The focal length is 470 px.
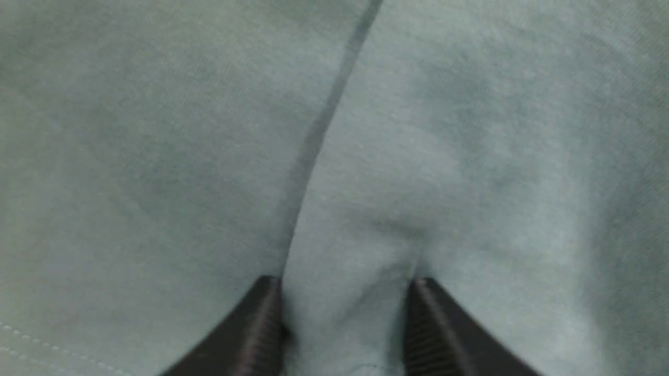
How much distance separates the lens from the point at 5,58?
95mm

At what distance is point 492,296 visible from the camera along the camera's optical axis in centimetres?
12.2

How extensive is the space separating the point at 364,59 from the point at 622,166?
68 millimetres

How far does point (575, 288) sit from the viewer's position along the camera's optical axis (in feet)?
0.405

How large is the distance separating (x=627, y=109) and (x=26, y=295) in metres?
0.148

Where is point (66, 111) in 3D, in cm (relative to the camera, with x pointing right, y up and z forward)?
(-5.7, 1.7, 10.0)

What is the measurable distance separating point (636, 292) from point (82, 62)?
143 millimetres

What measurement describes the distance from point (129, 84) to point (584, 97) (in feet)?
0.330

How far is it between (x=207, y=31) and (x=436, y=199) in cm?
6.3

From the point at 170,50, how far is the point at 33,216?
49 millimetres

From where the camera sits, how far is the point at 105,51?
0.095m

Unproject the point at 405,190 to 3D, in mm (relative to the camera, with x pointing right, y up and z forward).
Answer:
(16, 1, 110)

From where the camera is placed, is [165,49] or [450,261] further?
[450,261]

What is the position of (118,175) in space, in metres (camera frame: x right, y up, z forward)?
(-0.049, 0.004, 0.106)

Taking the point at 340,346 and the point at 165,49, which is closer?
the point at 165,49

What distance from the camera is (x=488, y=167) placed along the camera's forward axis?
4.43 inches

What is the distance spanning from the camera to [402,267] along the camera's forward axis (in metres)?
0.118

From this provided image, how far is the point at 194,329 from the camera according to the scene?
0.394 feet

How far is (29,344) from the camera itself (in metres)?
0.118

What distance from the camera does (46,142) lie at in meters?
0.102
